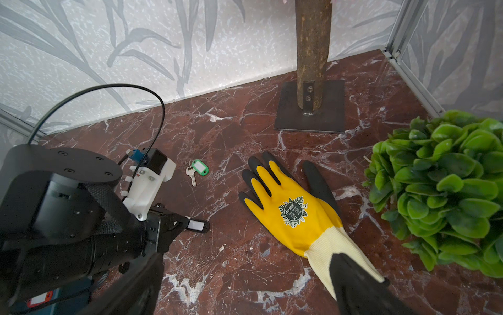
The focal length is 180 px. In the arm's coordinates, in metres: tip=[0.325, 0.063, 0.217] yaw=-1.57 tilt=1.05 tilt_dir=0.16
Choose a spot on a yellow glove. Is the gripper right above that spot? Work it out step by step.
Yellow glove: pixel (294, 207)
Where the gripper would land: (283, 272)
Offset right in the picture ~ 0.028 m
Offset up in the picture ~ 0.082 m
Picture right, in the arm's axes = (cos(yaw), sin(yaw)) = (cos(-1.57), sin(-1.57)) = (0.001, -1.000)
Picture up, in the arm's axes = (-sin(yaw), cos(yaw)) = (1.000, 0.001)
Move = offset right * picture right + offset up * picture up = 0.028 * (0.001, -1.000) + 0.082 * (1.000, 0.001) = (0.082, -0.028) m
Target = tip + move = (0.325, 0.063) + (0.082, -0.028) = (0.407, 0.035) m
Length of the move = sqrt(0.082**2 + (-0.028)**2) = 0.087 m
Lined up (within 0.02 m)? 0.087 >= 0.02, so no
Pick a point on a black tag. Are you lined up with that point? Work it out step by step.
Black tag: pixel (196, 225)
Where the gripper would land: (283, 272)
Offset right in the picture ~ -0.148 m
Offset up in the picture ~ 0.068 m
Picture right, in the arm's axes = (cos(yaw), sin(yaw)) = (cos(-1.57), sin(-1.57)) = (0.001, -1.000)
Picture up, in the arm's axes = (-sin(yaw), cos(yaw)) = (1.000, 0.001)
Move = offset right * picture right + offset up * picture up = -0.148 * (0.001, -1.000) + 0.068 * (1.000, 0.001) = (0.068, 0.148) m
Target = tip + move = (0.325, 0.063) + (0.068, 0.148) = (0.393, 0.211) m
Length of the move = sqrt(0.068**2 + 0.148**2) = 0.163 m
Lined up (within 0.02 m)? 0.163 >= 0.02, so no
